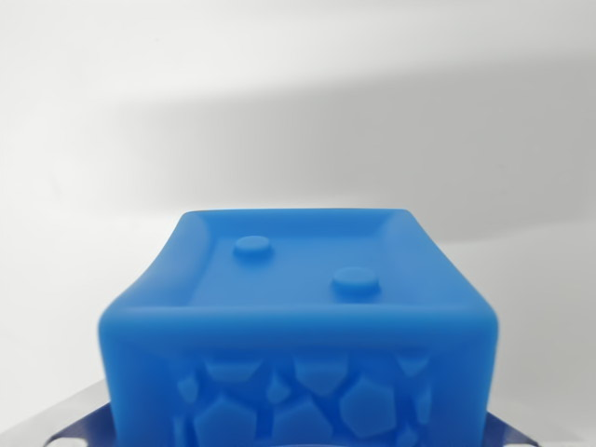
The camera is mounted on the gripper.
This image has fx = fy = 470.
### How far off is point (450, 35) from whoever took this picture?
It's roughly 17.8 cm from the lens.

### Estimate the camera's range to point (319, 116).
Close to 18.7 cm.

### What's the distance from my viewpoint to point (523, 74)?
Looks like 18.2 cm.

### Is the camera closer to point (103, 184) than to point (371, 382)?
No

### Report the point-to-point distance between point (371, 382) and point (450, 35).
They're about 15.0 cm apart.

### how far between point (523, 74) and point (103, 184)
That's roughly 17.3 cm.

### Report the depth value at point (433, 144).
It's 19.0 cm away.

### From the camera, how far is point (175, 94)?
Roughly 18.6 cm from the viewpoint.

